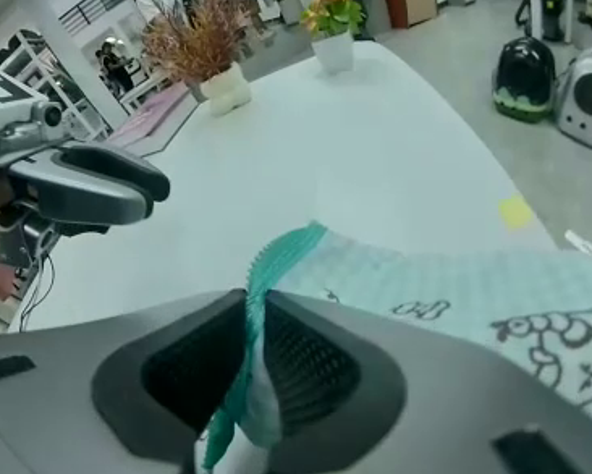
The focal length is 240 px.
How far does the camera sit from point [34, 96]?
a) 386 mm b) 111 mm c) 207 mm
b)
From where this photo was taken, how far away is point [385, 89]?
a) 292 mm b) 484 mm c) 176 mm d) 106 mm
a)
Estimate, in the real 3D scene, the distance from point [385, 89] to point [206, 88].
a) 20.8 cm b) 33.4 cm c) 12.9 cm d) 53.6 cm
b)
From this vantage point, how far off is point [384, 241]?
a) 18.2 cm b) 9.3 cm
a)
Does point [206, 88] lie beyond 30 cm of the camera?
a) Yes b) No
a)
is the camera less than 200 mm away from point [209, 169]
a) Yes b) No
b)
